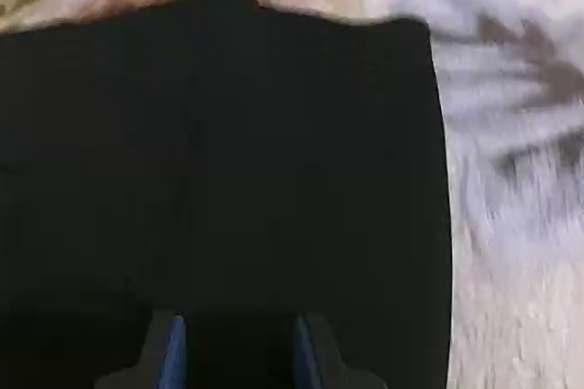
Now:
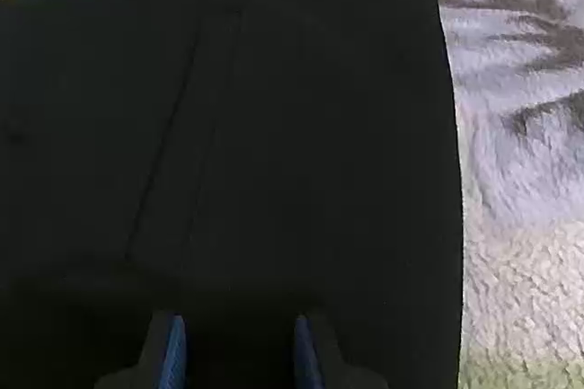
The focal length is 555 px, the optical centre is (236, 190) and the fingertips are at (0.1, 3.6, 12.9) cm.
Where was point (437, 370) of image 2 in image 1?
out of view
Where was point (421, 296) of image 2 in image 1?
[410, 326]
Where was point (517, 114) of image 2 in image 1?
[507, 154]
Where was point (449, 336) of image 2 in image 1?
[436, 373]
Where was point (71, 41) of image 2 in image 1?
[63, 87]
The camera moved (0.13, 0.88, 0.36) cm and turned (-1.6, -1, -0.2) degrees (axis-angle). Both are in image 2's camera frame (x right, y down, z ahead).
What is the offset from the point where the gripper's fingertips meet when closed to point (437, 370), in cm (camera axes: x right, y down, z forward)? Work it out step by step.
In image 1: out of view, so can't triangulate
Depth ≈ 11.4 cm
Right of the camera ≈ 4.5 cm
Down from the camera ≈ 4.0 cm
Offset = (right, down, depth) - fingertips = (4.5, 4.0, 11.4) - (0.1, 3.6, 12.9) = (4.4, 0.4, -1.5) cm
Between the fingers? maybe
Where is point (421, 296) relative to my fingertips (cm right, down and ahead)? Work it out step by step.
In image 1: (410, 326)
Lens distortion: too large to triangulate
Depth ≈ 12.3 cm
Right of the camera ≈ 4.3 cm
Down from the camera ≈ 2.5 cm
Offset = (right, down, depth) - fingertips = (4.3, 2.5, 12.3) - (0.1, 3.6, 12.9) = (4.2, -1.1, -0.6) cm
Between the fingers? maybe
